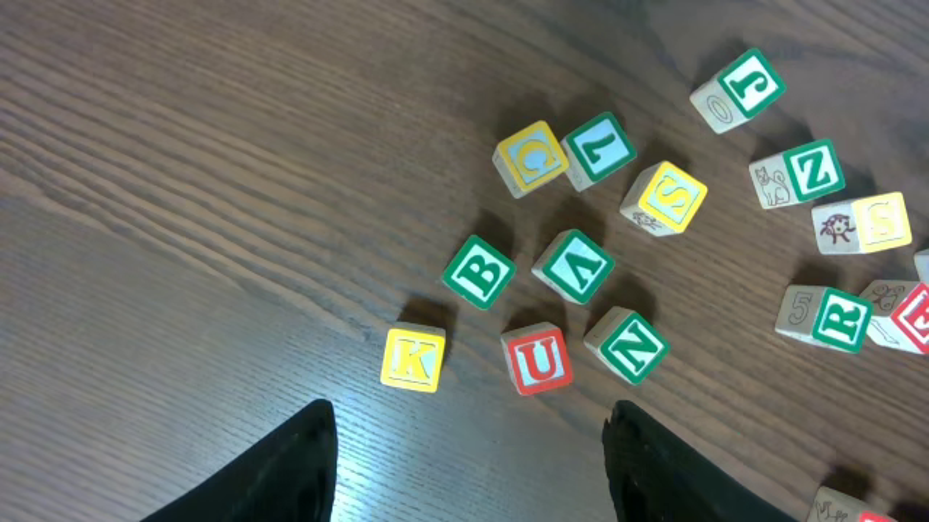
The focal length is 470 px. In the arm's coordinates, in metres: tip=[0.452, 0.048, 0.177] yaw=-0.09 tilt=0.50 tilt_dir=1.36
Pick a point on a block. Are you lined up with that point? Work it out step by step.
Block: at (743, 89)
Spot straight below the gripper: (445, 337)
Error right in the picture ≈ 0.160 m
Error up in the picture ≈ 0.137 m
Picture right, in the arm's axes = (cos(yaw), sin(yaw)) = (cos(-0.09), sin(-0.09)) = (0.996, -0.090)
Picture up, in the arm's axes = (-sin(yaw), cos(yaw)) = (0.090, 0.996)
Move = error right * picture right + error up * picture up = 0.160 * (0.996, -0.090) + 0.137 * (0.090, 0.996) = (0.172, 0.122) m
Goal = tip + move = (0.452, 0.048) + (0.172, 0.122) = (0.624, 0.170) m
Distance to move = sqrt(0.172^2 + 0.122^2) = 0.211 m
Lined up (within 0.02 m)? 0.211 >= 0.02, so no
